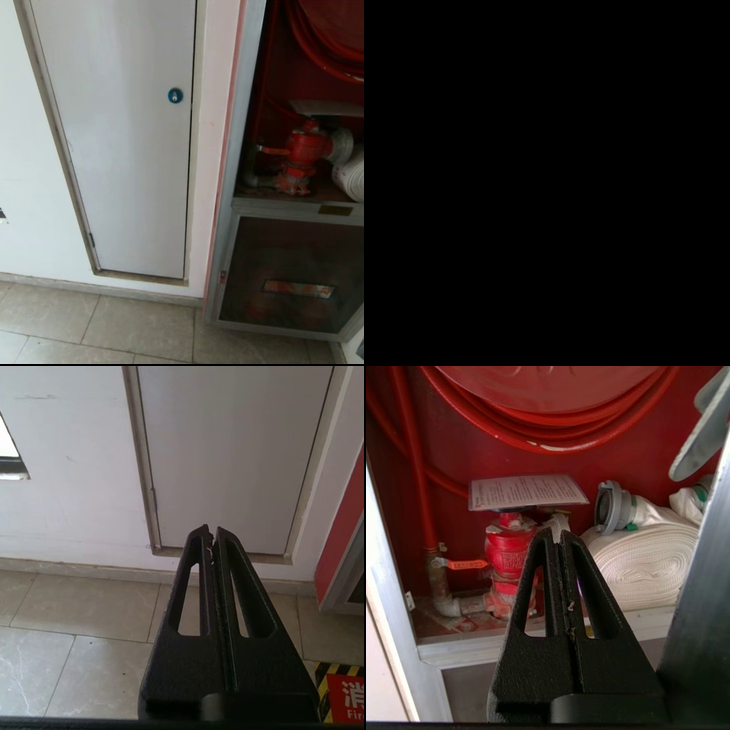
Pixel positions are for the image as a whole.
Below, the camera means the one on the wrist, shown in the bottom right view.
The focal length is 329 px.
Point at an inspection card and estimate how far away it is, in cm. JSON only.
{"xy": [524, 491], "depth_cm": 58.7}
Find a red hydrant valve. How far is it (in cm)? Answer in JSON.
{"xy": [506, 553], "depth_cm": 61.1}
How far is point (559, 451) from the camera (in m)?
0.534
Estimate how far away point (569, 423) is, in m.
0.470
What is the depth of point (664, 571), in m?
0.693
